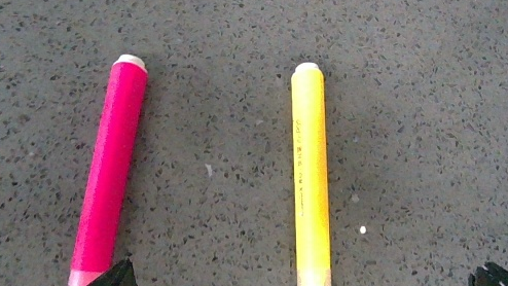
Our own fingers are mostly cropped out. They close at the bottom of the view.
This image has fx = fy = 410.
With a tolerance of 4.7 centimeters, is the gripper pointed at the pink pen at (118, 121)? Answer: No
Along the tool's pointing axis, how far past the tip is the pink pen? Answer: 9.1 centimeters
